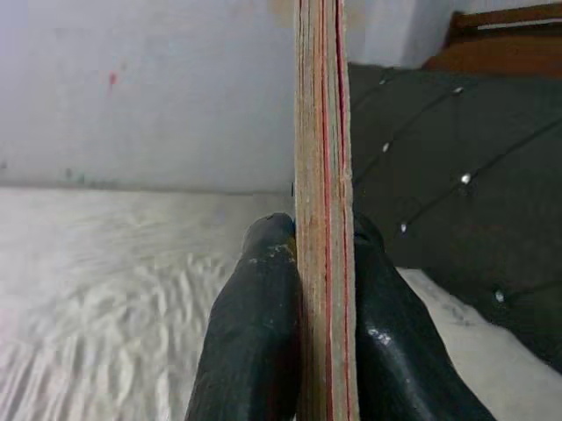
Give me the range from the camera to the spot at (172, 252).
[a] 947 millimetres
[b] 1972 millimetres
a
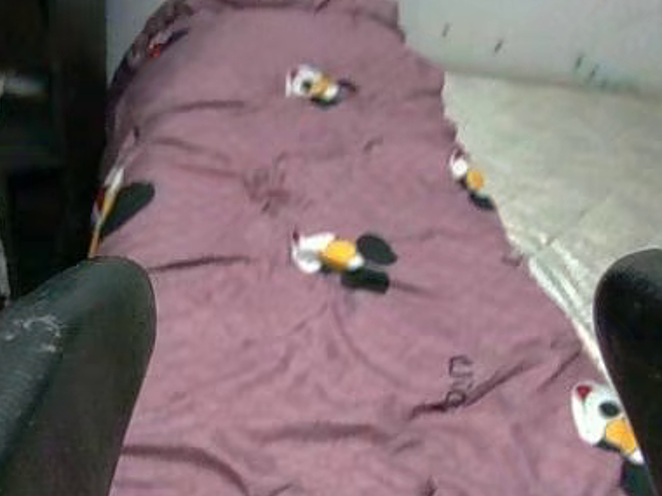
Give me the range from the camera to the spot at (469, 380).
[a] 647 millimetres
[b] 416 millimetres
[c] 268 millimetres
a
